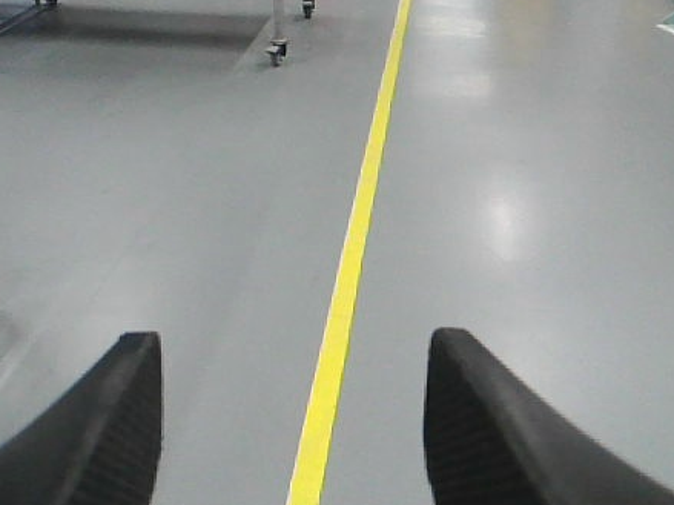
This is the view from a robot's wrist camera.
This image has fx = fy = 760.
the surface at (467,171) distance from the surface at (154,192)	0.97 meters
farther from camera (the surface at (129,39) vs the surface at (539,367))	The surface at (129,39)
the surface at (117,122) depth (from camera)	2.69 meters
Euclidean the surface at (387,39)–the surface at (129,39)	1.21 meters
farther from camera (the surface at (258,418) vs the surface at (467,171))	The surface at (467,171)
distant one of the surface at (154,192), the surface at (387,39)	The surface at (387,39)
